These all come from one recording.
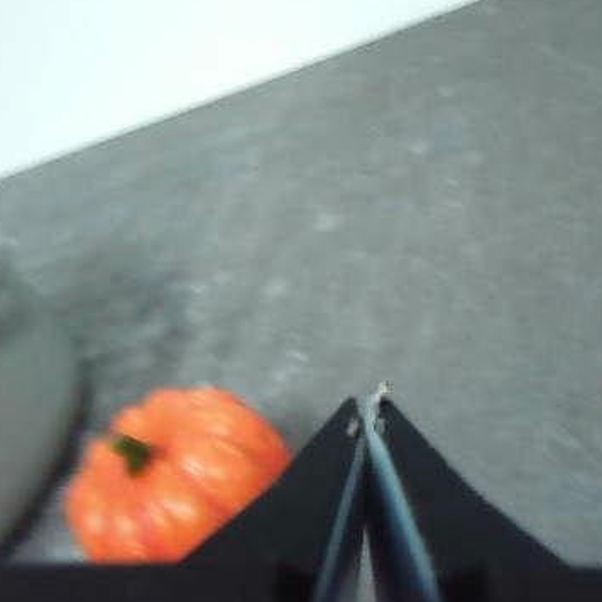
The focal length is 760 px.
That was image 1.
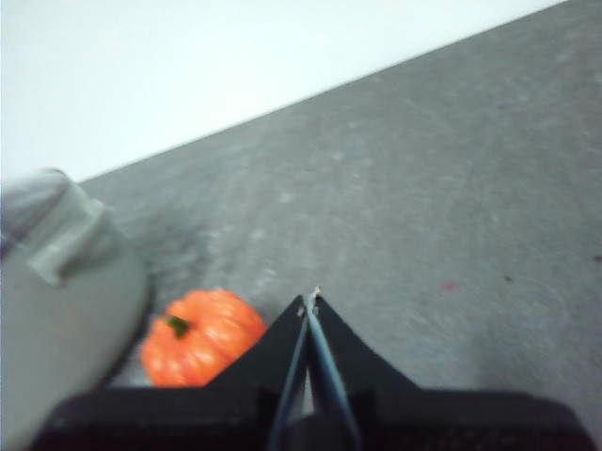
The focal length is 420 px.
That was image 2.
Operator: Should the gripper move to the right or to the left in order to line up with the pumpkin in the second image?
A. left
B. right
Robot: A
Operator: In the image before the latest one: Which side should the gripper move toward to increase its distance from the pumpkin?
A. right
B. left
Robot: A
